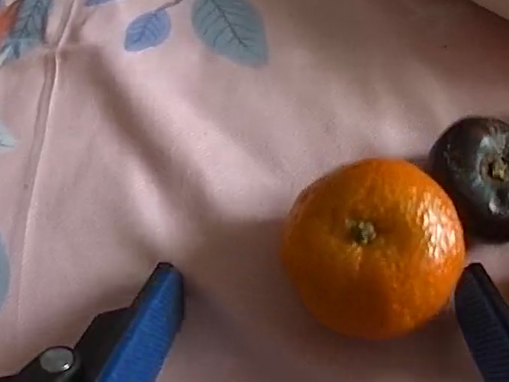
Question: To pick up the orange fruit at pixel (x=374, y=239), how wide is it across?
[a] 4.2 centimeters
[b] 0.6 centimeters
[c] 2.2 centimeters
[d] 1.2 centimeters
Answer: [a]

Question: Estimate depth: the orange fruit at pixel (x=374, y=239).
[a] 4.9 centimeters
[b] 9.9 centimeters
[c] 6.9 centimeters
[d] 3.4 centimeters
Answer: [b]

